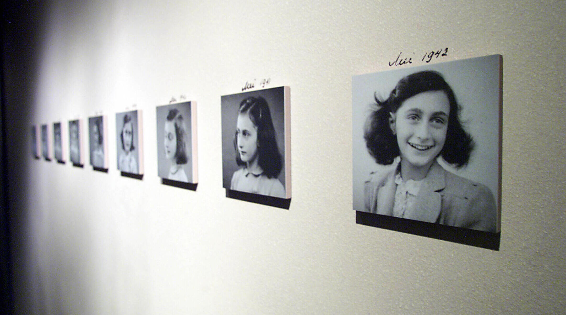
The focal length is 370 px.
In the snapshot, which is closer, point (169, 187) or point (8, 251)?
point (169, 187)

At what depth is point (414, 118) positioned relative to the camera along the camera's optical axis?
3.37 ft

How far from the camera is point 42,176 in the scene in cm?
433

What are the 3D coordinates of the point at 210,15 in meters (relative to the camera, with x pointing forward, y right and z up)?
(1.85, -0.36, 0.71)

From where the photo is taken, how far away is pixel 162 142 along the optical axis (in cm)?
221

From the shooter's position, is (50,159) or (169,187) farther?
(50,159)

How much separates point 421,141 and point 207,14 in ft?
4.33

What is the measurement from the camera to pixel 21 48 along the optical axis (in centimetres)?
471

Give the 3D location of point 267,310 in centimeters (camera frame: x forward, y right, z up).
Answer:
(160, -6, -65)

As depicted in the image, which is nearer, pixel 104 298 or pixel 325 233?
pixel 325 233

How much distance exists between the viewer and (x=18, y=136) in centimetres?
500

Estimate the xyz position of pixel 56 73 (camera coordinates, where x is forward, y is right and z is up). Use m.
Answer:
(3.83, -2.32, 0.86)

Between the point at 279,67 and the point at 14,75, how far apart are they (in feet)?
16.6

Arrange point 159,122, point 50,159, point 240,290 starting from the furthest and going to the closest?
point 50,159
point 159,122
point 240,290

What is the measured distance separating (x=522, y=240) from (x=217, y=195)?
133 cm

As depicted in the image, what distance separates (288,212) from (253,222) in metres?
0.24

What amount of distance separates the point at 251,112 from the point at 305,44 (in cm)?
36

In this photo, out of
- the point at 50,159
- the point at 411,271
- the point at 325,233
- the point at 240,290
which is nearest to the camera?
the point at 411,271

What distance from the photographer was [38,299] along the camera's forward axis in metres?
4.44

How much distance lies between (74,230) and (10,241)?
2.53m

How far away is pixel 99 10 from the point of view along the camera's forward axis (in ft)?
9.62

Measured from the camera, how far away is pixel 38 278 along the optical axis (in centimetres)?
446

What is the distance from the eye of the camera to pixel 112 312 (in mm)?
2943
